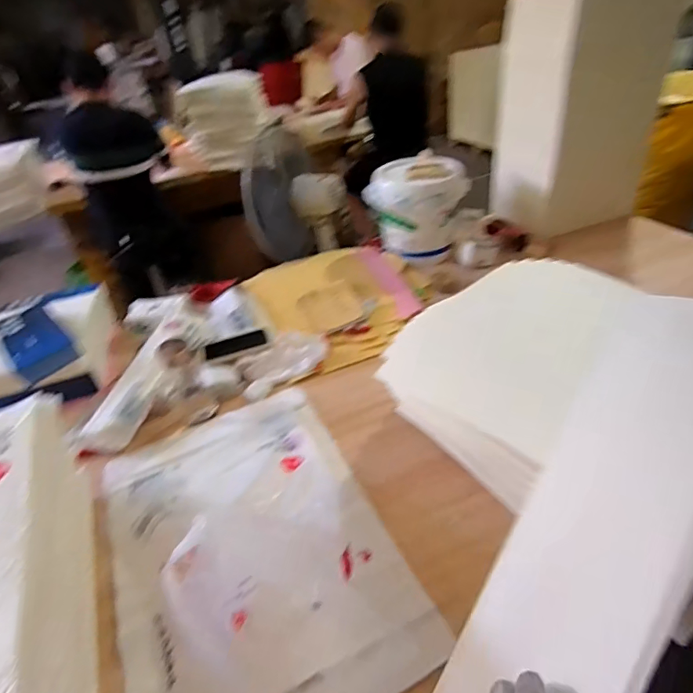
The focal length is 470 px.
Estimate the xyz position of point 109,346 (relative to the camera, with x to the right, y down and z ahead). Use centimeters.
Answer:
(-60.6, -0.1, 119.0)

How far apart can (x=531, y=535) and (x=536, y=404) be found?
0.236 meters

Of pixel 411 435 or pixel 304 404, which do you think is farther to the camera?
pixel 304 404

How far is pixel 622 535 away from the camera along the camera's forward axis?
391 millimetres

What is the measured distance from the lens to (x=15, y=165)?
2026 millimetres

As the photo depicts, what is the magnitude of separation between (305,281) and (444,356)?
25.47 inches

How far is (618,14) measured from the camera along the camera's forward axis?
1.175 metres

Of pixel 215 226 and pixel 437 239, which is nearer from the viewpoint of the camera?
pixel 437 239

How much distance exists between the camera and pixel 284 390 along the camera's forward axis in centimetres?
102.5

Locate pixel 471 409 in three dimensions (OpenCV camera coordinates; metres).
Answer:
(0.194, 0.098, 0.724)

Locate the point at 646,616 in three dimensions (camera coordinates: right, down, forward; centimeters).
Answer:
(22.2, 20.0, 34.5)

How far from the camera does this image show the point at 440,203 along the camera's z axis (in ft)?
4.219

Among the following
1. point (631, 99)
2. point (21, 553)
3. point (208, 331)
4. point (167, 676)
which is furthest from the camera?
point (631, 99)

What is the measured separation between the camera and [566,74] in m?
1.255

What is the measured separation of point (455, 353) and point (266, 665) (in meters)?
0.505

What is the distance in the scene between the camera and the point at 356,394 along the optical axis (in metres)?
1.007

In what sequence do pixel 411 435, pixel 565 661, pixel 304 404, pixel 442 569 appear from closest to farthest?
pixel 565 661
pixel 442 569
pixel 411 435
pixel 304 404

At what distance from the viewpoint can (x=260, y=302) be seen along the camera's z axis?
1242mm

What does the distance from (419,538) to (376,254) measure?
0.925 meters

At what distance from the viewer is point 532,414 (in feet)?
2.167

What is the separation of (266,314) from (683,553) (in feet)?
3.273

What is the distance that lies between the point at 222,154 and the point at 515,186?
60.83 inches

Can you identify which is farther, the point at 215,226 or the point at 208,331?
the point at 215,226
